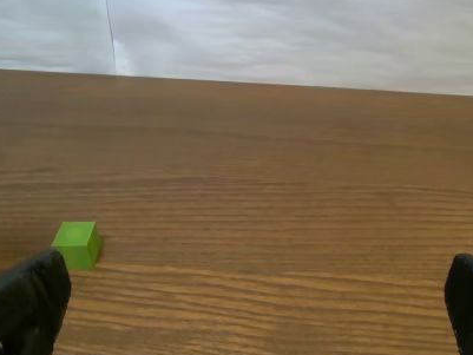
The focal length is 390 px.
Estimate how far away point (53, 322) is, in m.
0.09
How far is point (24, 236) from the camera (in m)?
0.33
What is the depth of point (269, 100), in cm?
58.1
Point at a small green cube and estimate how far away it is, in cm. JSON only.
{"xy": [77, 238], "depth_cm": 29.4}
